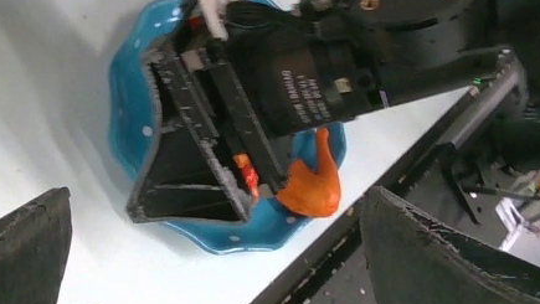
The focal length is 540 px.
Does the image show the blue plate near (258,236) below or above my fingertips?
Below.

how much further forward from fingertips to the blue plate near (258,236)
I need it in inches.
4 inches.

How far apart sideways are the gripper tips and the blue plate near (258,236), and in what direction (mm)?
Right by 29 millimeters.

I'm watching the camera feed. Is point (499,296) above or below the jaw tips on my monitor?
Below.

